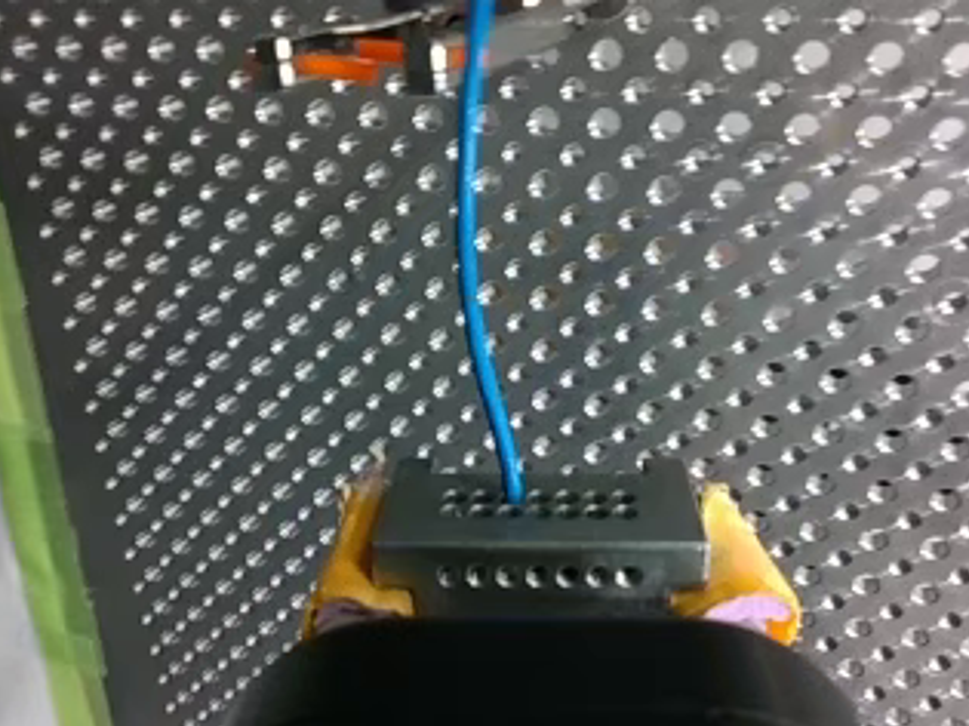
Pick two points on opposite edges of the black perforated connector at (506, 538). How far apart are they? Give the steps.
Real size ~ 4.1 cm
Endpoints: (370, 537), (706, 541)
Size in pixels = sqrt((706 - 370)**2 + (541 - 537)**2) = 336 px
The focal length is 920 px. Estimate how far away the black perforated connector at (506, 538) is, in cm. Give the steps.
Distance = focal length * real size / size in pixels = 920 * 4.1 / 336 = 11.2 cm
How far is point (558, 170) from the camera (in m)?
0.303
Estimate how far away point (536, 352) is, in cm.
33.7
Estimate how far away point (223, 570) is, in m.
0.439
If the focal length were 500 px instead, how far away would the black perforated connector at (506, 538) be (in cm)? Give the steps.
Distance = focal length * real size / size in pixels = 500 * 4.1 / 336 = 6.1 cm
